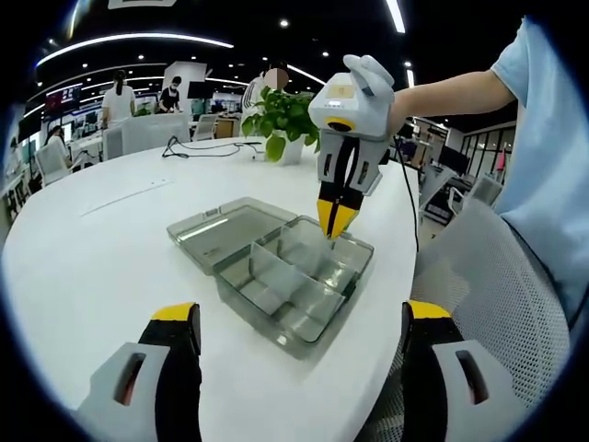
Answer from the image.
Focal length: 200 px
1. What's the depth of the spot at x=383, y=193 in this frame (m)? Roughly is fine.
0.62 meters
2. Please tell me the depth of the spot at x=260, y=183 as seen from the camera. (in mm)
500 millimeters
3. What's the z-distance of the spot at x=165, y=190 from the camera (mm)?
383 millimeters
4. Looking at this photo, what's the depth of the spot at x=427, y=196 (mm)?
1223 millimeters
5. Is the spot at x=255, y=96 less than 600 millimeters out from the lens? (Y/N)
N
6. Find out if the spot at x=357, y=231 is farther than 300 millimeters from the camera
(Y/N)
Y
